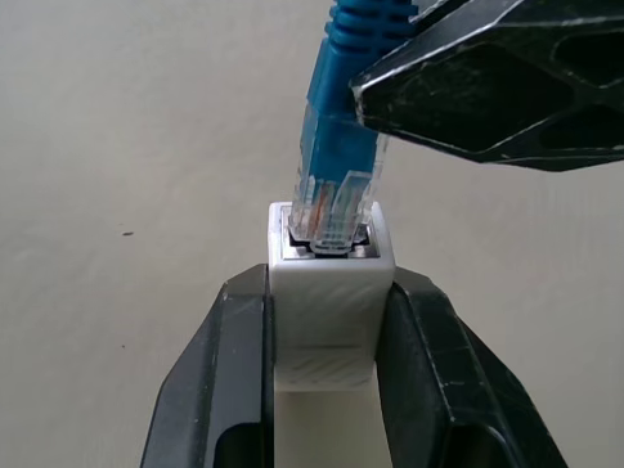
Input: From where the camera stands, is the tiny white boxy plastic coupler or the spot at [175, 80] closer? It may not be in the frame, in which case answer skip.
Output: tiny white boxy plastic coupler
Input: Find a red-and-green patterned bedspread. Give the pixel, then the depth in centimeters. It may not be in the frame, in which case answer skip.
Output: skip
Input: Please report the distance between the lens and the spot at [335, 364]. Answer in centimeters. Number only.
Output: 9.2
